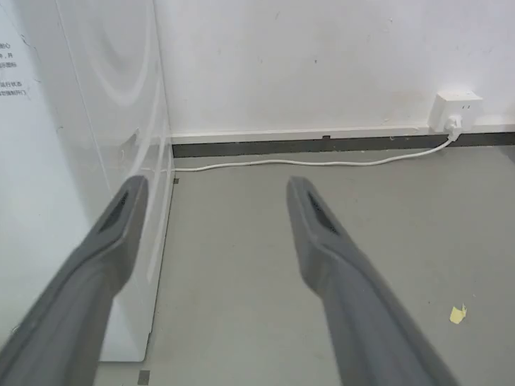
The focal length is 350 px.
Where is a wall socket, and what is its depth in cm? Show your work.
Position in the image: (454, 103)
Edges: (431, 112), (481, 109)
Apparent span = sqrt((481 - 431)**2 + (112 - 109)**2) = 50 px
Real span ~ 11.2 cm
Distance from the camera = focal length * real span / apparent span = 350 * 11.2 / 50 = 78.4 cm
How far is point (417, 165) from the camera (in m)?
0.83
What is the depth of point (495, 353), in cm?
49.5
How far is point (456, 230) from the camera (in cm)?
67.5
